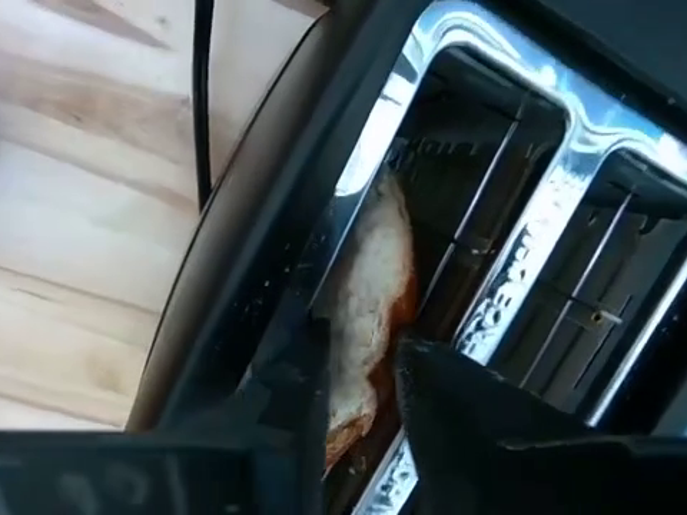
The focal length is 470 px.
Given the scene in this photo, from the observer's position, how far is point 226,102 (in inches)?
8.66

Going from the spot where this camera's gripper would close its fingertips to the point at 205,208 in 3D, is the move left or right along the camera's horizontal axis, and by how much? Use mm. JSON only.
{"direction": "left", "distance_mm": 74}

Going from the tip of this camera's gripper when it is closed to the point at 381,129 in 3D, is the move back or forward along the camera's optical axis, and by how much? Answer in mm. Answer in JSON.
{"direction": "back", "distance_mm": 24}

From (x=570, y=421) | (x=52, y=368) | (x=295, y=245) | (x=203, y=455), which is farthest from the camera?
(x=52, y=368)

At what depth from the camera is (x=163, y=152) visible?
219 mm

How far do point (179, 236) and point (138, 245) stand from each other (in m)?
0.021

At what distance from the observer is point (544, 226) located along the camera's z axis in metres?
0.095

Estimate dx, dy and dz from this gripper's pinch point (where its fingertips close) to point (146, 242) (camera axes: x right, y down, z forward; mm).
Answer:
(-104, -27, 118)

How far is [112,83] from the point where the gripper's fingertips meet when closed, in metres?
0.178

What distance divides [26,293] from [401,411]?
208 millimetres

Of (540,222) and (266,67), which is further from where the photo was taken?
(266,67)

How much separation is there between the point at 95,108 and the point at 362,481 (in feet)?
0.652

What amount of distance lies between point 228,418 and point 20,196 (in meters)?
0.208

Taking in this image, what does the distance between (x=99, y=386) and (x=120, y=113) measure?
0.142 meters

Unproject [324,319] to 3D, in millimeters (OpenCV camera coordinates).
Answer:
(-4, 14, 101)

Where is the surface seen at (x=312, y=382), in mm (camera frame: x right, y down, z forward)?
(-5, 20, 75)

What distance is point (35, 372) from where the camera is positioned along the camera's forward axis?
231mm

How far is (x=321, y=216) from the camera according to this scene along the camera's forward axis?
0.087 meters

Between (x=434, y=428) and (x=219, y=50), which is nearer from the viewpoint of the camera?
(x=434, y=428)

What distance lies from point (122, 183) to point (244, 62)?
0.270ft

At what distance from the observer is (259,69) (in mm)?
219

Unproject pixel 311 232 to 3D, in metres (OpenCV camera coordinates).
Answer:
(-0.006, -0.005, 0.088)

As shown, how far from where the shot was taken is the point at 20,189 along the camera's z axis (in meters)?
0.209

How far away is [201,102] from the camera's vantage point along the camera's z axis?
217 mm

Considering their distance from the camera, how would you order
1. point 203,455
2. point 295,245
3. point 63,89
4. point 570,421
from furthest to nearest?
point 63,89 → point 295,245 → point 570,421 → point 203,455

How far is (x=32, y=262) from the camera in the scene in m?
0.218

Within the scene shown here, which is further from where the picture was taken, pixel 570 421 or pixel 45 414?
pixel 45 414
